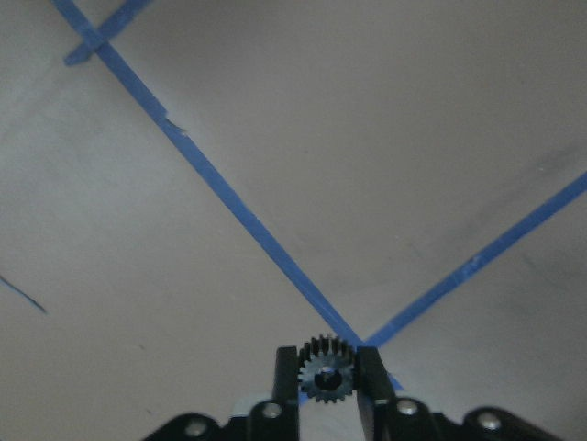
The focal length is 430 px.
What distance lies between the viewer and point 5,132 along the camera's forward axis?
0.254 m

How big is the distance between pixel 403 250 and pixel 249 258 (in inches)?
3.84

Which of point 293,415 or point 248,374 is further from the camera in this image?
point 248,374

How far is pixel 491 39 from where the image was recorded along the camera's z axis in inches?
9.65

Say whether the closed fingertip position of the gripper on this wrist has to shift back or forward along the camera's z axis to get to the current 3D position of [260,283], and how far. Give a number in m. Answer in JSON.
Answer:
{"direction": "forward", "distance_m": 0.114}

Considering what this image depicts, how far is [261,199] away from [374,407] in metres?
0.167

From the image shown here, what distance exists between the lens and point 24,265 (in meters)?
0.271

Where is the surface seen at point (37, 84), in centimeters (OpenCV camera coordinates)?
(-15.1, -8.0, 24.9)

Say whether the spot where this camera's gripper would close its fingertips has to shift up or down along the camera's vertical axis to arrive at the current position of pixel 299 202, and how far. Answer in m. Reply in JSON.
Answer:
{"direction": "up", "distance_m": 0.069}

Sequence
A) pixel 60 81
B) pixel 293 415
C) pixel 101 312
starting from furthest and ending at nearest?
1. pixel 101 312
2. pixel 60 81
3. pixel 293 415

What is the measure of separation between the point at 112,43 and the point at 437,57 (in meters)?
0.188

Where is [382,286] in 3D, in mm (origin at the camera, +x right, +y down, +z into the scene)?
(56, 42, 274)

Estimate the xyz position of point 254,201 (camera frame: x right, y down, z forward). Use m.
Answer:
(-0.025, -0.012, 0.263)

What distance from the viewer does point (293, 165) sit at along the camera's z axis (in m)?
0.259

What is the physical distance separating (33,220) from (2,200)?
22 mm

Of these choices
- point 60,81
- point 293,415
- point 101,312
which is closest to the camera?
point 293,415

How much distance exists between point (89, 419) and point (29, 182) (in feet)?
0.540

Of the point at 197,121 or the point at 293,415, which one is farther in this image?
the point at 197,121

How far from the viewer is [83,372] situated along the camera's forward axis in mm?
286

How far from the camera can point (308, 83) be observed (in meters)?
0.250

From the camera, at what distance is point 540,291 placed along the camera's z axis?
0.905 feet

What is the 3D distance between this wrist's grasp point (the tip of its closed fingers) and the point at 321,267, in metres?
0.115

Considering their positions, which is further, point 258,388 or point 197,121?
point 258,388

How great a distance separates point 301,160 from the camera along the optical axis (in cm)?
25.8

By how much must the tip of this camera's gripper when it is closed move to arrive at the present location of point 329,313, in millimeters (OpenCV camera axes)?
(11, 3, 118)

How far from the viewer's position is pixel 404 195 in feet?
0.863
